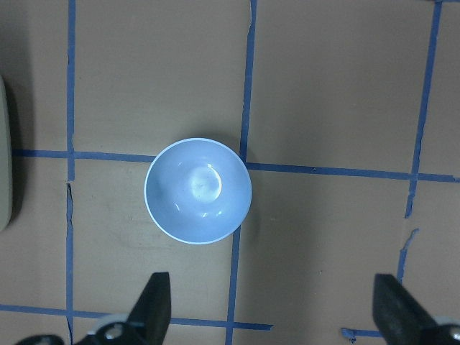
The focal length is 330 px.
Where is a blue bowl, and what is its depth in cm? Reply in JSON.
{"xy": [197, 188], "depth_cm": 47.0}
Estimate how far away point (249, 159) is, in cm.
47.2
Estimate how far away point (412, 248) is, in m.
0.479
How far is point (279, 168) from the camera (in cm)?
47.1
